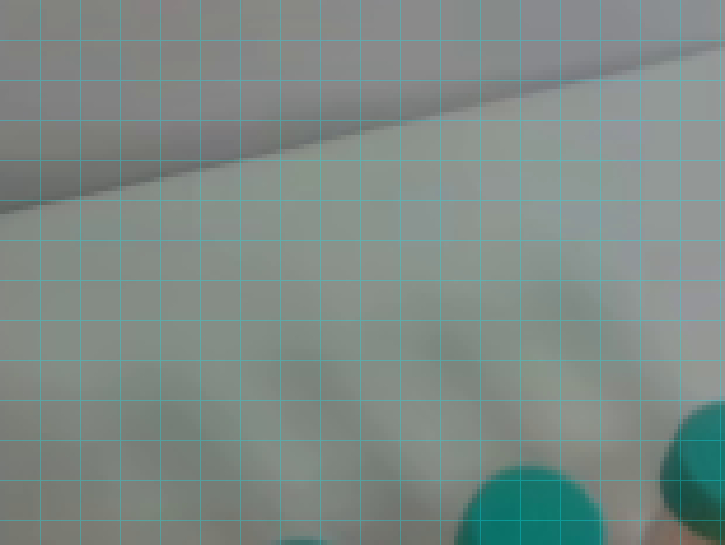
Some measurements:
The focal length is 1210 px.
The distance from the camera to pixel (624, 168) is 38.3 cm.
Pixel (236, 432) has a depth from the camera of 31.0 cm.
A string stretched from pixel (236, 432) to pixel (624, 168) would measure 15.4 cm.
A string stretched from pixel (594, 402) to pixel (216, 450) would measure 10.2 cm.
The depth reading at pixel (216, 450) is 30.7 cm.
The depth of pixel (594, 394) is 32.6 cm.
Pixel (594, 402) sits 32.4 cm from the camera.
